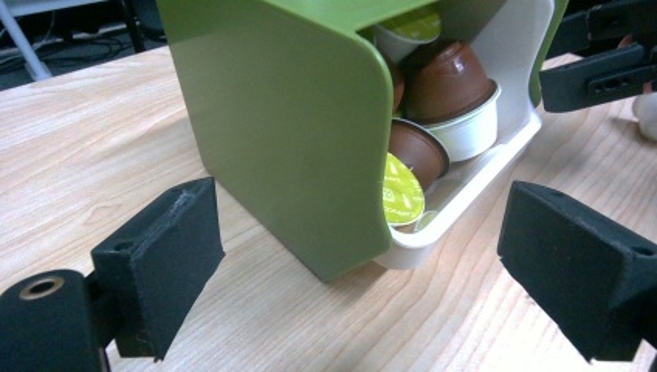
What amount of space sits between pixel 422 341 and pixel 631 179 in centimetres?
21.6

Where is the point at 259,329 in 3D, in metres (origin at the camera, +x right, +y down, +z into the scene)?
(-0.033, 0.068, 0.159)

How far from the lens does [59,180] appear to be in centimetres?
21.8

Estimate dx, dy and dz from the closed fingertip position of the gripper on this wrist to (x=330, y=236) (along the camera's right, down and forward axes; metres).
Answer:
(-0.009, 0.014, 0.030)

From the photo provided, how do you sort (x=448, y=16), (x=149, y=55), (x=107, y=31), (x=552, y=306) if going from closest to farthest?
1. (x=552, y=306)
2. (x=448, y=16)
3. (x=149, y=55)
4. (x=107, y=31)

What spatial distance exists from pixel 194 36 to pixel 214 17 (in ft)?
0.079

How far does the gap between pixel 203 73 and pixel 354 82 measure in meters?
0.096

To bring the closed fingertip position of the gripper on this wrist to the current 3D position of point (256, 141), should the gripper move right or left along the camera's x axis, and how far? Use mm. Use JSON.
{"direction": "left", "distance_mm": 42}

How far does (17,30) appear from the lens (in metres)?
1.255

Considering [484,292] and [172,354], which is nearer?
[172,354]

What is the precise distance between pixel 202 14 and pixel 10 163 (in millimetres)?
197

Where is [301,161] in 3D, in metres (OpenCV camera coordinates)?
(-0.011, -0.009, 0.131)

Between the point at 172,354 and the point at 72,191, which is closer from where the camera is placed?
the point at 172,354

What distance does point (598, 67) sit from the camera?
0.522 feet

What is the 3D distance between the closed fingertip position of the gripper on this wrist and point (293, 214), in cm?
5.4

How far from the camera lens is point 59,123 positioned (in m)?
0.259

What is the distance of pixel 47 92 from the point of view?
0.287 m

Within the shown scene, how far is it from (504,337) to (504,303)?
18 millimetres

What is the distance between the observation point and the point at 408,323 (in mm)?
165

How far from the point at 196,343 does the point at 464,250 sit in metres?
0.150

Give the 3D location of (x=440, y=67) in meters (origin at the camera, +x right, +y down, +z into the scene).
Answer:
(0.057, -0.060, 0.170)

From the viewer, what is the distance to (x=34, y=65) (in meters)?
1.340

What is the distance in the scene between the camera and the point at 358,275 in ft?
0.596

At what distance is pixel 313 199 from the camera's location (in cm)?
13.8

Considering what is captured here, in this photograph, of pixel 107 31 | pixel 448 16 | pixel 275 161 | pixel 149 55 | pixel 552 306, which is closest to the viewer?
pixel 552 306

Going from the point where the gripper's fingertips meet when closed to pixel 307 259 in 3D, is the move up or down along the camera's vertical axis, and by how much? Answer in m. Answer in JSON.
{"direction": "down", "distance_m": 0.031}
